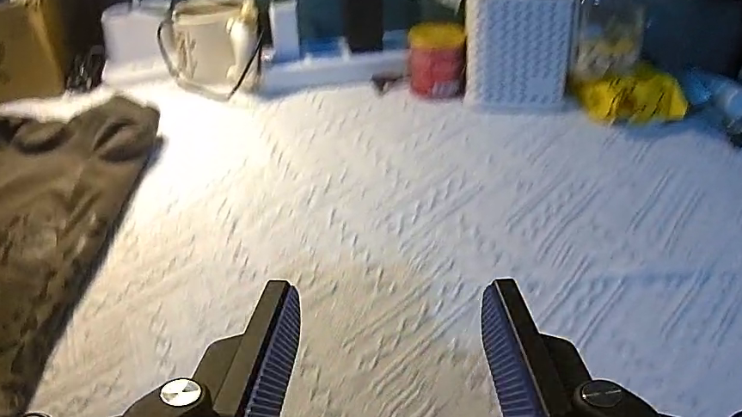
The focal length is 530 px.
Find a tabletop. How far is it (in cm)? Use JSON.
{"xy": [483, 194], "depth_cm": 39.0}
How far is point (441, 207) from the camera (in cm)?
37.9
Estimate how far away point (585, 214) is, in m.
0.365
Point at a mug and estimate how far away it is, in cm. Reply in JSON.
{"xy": [208, 44], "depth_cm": 53.2}
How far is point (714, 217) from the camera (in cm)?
34.8
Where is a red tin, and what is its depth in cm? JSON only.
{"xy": [436, 61], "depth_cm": 50.0}
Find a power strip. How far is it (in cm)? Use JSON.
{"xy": [328, 65], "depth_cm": 54.0}
